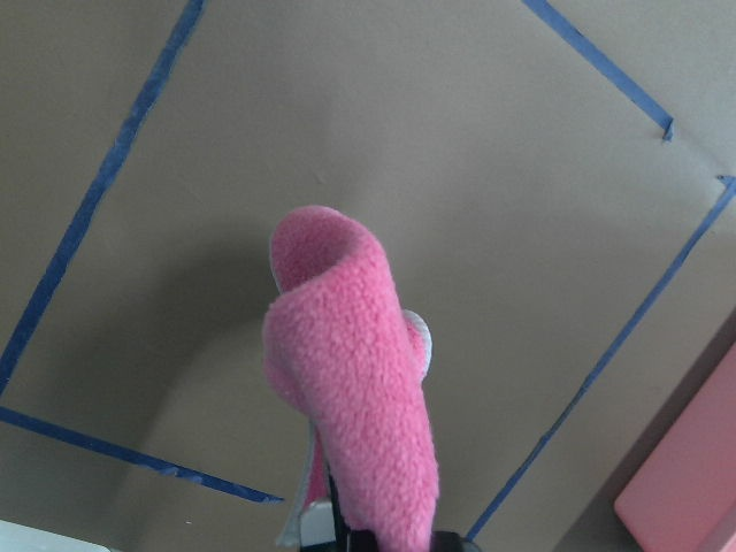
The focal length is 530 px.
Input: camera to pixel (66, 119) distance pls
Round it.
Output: About 29 cm.
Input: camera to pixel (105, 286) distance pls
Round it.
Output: About 33 cm.
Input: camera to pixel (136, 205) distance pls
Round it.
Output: About 32 cm.
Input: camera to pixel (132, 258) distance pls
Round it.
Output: About 33 cm.
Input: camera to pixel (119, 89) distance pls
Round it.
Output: About 29 cm.
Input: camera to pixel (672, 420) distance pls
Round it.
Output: About 49 cm.
